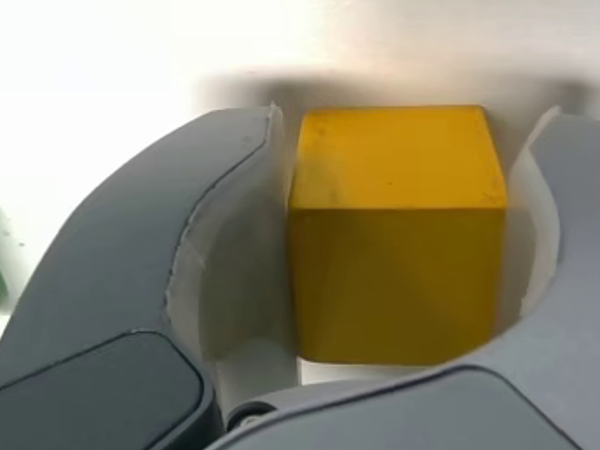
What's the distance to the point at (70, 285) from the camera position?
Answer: 3.3 inches
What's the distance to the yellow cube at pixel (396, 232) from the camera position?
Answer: 4.6 inches
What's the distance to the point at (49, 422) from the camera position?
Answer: 2.7 inches
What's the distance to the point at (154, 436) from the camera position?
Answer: 2.6 inches
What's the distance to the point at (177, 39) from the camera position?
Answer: 5.8 inches
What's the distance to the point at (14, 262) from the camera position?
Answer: 7.5 inches
